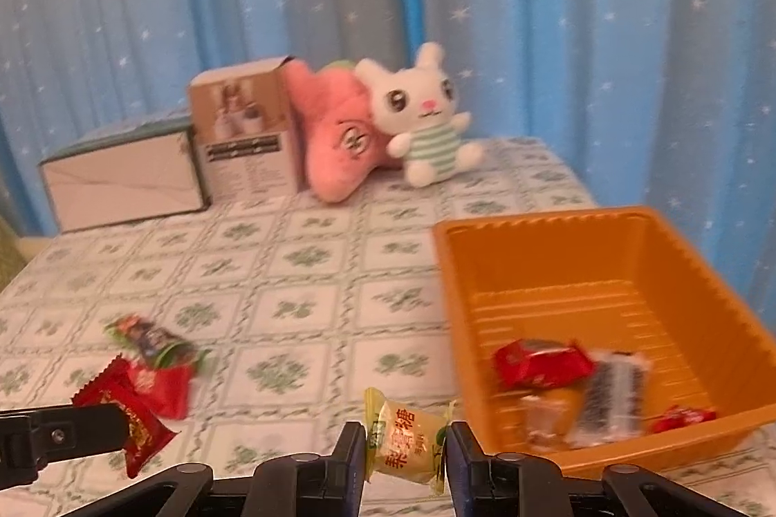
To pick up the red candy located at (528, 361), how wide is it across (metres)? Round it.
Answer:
0.03 m
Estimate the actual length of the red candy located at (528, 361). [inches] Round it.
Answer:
3 in
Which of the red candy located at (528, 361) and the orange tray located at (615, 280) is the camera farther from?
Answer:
the orange tray
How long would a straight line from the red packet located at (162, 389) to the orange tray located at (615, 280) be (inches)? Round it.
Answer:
16 in
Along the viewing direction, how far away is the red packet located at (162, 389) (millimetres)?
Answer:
369 mm
